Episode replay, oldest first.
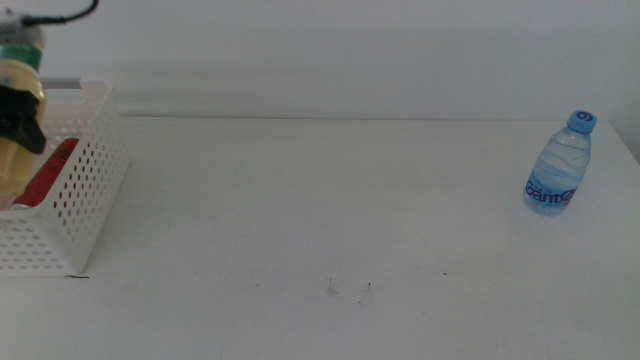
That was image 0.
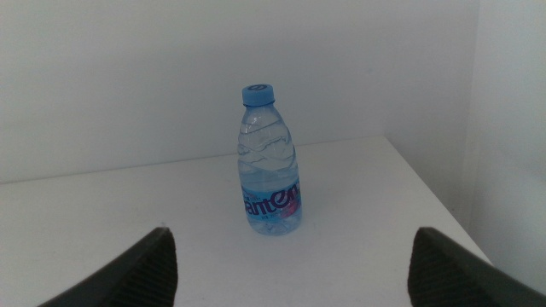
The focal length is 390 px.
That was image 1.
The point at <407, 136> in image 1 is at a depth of 66.5 cm.
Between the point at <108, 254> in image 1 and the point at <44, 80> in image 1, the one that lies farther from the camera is the point at <44, 80> in image 1.
